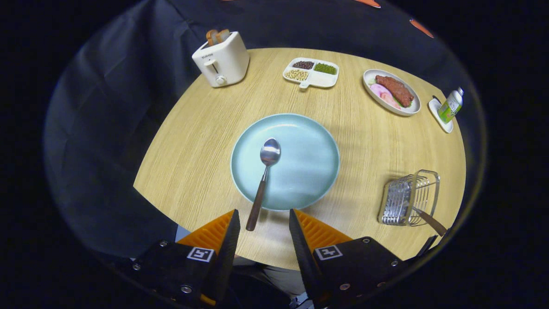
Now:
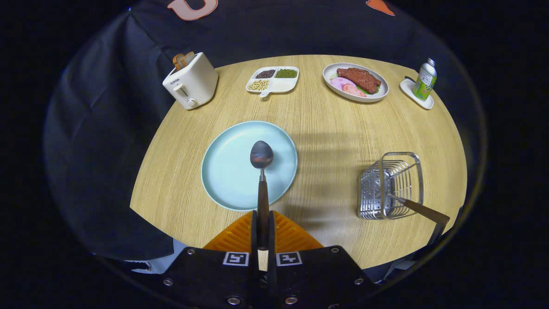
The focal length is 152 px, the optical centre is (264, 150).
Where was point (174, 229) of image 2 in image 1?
[185, 217]
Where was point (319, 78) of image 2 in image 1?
[358, 80]
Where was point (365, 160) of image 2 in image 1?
[392, 170]
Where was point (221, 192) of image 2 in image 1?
[248, 183]
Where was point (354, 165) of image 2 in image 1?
[384, 174]
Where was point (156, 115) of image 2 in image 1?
[173, 88]
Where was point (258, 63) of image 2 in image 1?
[293, 52]
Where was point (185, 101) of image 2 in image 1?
[213, 78]
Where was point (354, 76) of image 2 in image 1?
[391, 86]
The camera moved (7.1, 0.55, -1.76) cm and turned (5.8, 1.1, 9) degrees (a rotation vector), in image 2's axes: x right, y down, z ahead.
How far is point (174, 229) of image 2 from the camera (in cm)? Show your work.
In image 1: (185, 217)
Lens distortion: too large to triangulate
Depth: about 28.5 cm
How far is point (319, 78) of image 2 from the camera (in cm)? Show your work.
In image 1: (358, 80)
Lens distortion: too large to triangulate
Depth: about 41.1 cm
